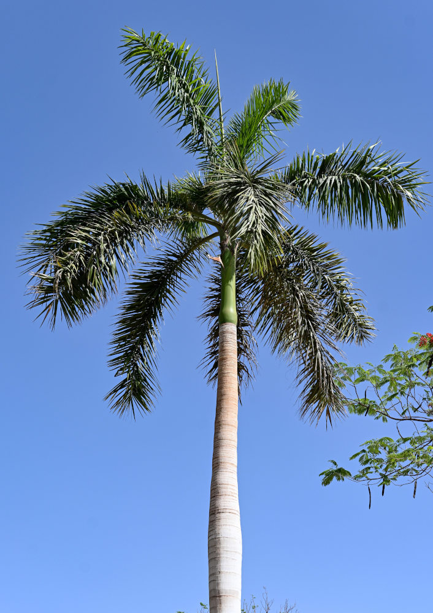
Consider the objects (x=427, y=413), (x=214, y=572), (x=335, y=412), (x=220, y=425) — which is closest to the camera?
(x=214, y=572)

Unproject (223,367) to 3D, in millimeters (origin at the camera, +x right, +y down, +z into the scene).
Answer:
(100, 867, 8055)

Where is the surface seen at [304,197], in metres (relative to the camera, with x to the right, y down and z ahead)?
(1.35, -1.68, 8.73)

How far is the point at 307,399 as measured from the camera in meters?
9.08

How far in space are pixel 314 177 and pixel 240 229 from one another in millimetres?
2209

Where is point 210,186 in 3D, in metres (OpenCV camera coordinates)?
(-0.09, -1.71, 8.02)

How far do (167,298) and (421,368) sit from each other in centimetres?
550

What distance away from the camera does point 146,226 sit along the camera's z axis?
8258 mm

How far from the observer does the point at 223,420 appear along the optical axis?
7.57 meters

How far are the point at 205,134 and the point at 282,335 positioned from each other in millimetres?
3539

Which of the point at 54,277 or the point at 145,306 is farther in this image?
the point at 145,306

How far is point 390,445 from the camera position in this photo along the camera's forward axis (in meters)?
11.0

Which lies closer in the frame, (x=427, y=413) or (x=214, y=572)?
(x=214, y=572)

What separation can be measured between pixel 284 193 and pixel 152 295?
2.97m

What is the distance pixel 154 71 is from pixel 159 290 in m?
3.50

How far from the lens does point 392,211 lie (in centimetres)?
829

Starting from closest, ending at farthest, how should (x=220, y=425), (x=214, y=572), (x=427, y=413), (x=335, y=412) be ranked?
1. (x=214, y=572)
2. (x=220, y=425)
3. (x=335, y=412)
4. (x=427, y=413)

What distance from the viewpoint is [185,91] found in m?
9.16

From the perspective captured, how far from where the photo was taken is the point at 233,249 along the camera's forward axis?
29.4ft

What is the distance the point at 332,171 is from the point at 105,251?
366cm

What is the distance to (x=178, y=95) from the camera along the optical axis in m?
9.09

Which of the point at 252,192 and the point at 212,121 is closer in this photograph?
the point at 252,192

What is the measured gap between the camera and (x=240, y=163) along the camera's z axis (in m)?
7.93
